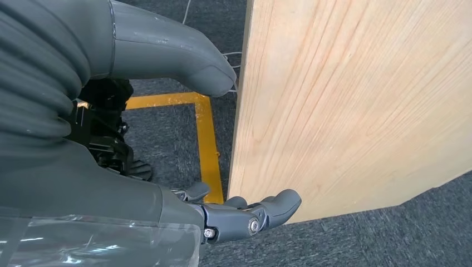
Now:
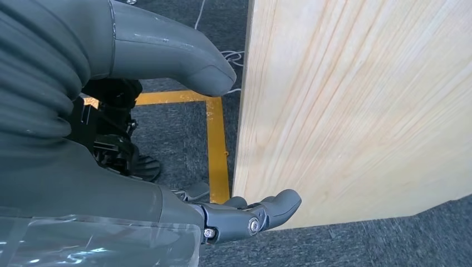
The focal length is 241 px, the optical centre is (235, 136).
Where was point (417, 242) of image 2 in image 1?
[404, 230]
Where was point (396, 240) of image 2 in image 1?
[384, 229]
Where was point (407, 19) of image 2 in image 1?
[391, 14]
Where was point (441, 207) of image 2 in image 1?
[423, 196]
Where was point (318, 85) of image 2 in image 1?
[311, 78]
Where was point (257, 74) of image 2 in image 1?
[255, 69]
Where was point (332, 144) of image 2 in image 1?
[324, 136]
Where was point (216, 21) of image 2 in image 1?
[200, 24]
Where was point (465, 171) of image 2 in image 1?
[444, 158]
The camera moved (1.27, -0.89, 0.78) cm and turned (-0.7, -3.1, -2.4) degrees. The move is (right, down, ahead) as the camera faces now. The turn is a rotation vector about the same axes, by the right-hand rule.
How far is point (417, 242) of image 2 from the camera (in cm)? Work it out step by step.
Same point in image 1: (404, 230)
Lens distortion: small
With the camera's turn undone = (404, 230) rotated by (0.7, 3.1, 2.4) degrees = (419, 238)
Disparity in y = 238 - 242 = -4 px, too small to triangulate
Estimated depth ≈ 69.7 cm
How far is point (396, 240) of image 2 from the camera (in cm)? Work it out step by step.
Same point in image 1: (384, 229)
Lens distortion: small
With the camera's turn undone = (384, 229) rotated by (0.7, 3.1, 2.4) degrees = (398, 235)
Disparity in y = 235 - 240 = -5 px, too small to triangulate
Estimated depth ≈ 69.7 cm
